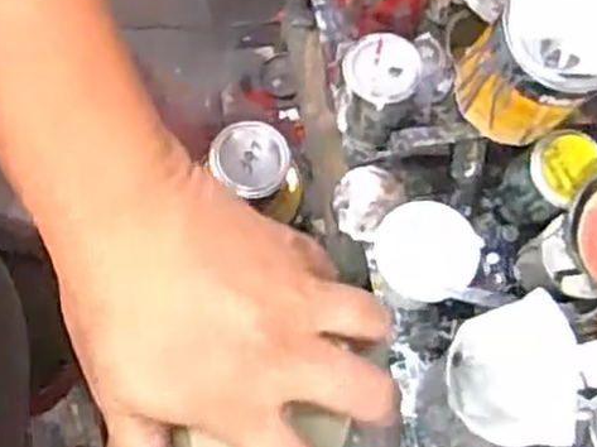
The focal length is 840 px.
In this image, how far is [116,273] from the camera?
31.4 cm

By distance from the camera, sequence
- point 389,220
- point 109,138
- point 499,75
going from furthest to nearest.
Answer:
point 389,220, point 499,75, point 109,138

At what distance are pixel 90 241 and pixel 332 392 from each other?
0.109 m

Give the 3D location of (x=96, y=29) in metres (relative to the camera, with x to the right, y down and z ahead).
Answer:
(-0.074, -0.071, 0.300)

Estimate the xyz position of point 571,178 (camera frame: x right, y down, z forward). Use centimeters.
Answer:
(26.0, -4.3, 80.8)

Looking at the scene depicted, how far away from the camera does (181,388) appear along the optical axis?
31.6cm

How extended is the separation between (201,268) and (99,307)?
42 mm

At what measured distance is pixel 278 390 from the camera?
12.81 inches

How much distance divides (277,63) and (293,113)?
0.109 metres

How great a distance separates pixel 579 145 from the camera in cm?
81.0

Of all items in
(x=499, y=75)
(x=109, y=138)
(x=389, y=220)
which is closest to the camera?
(x=109, y=138)

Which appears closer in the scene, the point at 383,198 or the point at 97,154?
the point at 97,154

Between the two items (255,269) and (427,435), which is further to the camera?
(427,435)

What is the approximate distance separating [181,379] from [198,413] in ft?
0.053

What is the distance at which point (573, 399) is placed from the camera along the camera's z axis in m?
0.682

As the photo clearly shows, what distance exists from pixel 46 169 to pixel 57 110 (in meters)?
0.023

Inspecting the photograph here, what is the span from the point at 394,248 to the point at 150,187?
0.519 meters

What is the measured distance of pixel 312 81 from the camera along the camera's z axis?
1.235m

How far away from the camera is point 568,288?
790mm

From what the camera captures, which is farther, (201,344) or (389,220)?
(389,220)

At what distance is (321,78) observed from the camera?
48.84 inches

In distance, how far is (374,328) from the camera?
0.345 meters

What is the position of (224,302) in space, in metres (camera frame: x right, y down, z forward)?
(-0.028, 0.030, 0.316)
